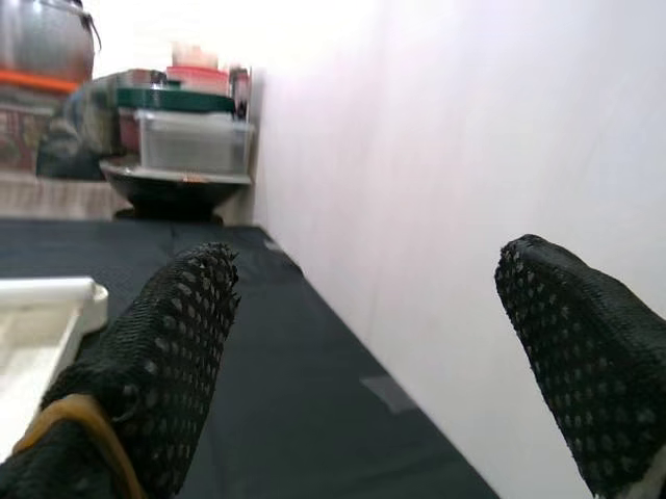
Measured from the camera, the spot at 544,317 is 0.081m away.
The spot at 129,221 has a depth from the camera of 0.851m.
distance from the spot at 426,124 to the spot at 293,219 is roughly 0.393m
Of the two, the spot at 354,97 and the spot at 293,219, the farther is the spot at 293,219.
The spot at 520,255 lies at roughly 0.089m from the camera.
